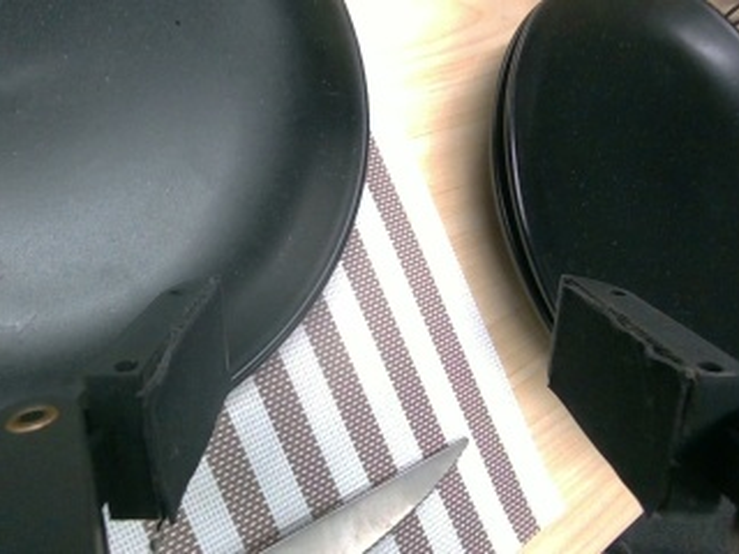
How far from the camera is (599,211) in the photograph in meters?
0.226

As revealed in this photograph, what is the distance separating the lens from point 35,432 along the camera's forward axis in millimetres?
59

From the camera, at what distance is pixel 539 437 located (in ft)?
0.688

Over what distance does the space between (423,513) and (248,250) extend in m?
0.112

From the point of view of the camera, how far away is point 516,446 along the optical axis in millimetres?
203

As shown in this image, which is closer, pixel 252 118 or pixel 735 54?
pixel 252 118

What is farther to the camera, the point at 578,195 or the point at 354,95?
the point at 578,195

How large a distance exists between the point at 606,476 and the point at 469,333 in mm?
92

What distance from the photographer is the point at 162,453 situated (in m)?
0.068

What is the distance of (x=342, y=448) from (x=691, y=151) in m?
0.232

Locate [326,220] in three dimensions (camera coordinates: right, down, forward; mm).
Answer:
(-13, -17, 154)

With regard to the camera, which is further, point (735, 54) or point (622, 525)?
point (735, 54)

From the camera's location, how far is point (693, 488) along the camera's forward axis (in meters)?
0.074

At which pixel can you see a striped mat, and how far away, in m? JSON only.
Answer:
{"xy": [393, 382], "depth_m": 0.183}

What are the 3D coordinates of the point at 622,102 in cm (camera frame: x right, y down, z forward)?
(12.0, -8.3, 24.6)

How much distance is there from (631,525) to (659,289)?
0.362ft

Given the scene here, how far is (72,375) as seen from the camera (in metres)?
0.124

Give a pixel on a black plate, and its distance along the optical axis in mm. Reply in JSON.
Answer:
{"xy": [81, 174], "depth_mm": 139}

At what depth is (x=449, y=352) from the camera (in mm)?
196
